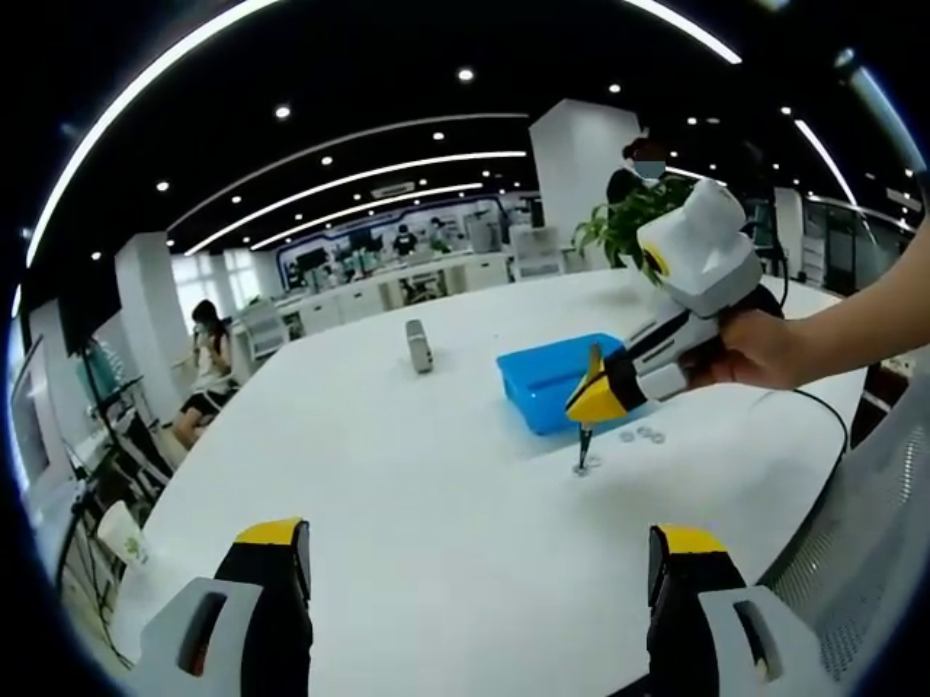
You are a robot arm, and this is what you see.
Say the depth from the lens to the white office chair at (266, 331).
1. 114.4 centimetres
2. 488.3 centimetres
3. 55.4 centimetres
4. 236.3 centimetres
4.
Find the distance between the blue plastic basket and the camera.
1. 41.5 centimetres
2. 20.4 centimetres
1.
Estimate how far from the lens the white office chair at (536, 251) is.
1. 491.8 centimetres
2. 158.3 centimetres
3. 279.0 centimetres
3.
